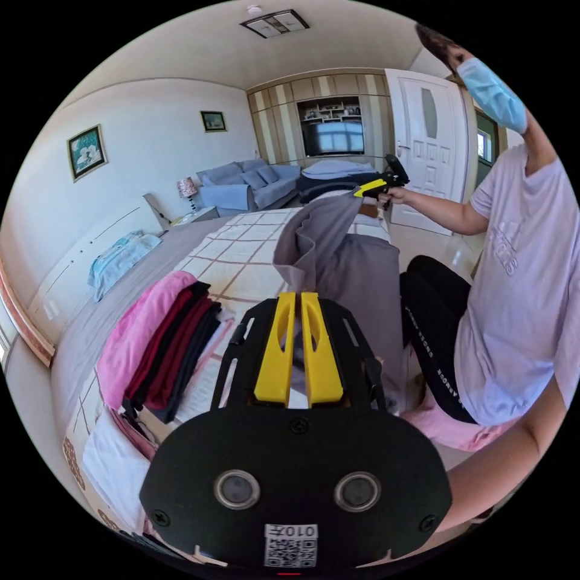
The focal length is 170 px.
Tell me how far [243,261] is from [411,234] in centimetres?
215.9

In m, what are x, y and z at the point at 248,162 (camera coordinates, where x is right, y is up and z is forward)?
(-0.865, 2.667, 2.676)

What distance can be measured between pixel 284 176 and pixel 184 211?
221.4 cm

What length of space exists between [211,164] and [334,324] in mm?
3374

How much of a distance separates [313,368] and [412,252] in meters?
1.989

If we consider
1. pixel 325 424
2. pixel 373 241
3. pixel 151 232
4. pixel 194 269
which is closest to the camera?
pixel 325 424

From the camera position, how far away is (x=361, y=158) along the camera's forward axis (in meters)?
2.656

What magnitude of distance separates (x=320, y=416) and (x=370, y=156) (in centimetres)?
418.2

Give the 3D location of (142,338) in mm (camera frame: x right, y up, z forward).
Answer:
(-266, -74, 223)

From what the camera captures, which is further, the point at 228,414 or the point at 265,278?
the point at 265,278

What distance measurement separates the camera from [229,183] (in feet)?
7.339

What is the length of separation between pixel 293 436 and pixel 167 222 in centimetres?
261.8

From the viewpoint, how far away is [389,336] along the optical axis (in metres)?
0.362

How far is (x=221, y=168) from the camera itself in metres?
2.153

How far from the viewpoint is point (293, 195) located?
2859mm

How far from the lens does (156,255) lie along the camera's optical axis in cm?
108.6

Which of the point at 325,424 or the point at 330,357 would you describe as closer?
the point at 325,424

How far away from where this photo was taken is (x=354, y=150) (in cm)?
259.7

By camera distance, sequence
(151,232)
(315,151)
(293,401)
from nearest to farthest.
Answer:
1. (293,401)
2. (151,232)
3. (315,151)

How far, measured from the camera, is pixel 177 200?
1848mm

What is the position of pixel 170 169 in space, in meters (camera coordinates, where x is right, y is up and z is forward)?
(-1.689, 1.763, 1.572)

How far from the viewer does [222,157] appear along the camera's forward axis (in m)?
2.315

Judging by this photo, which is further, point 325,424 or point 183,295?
point 183,295
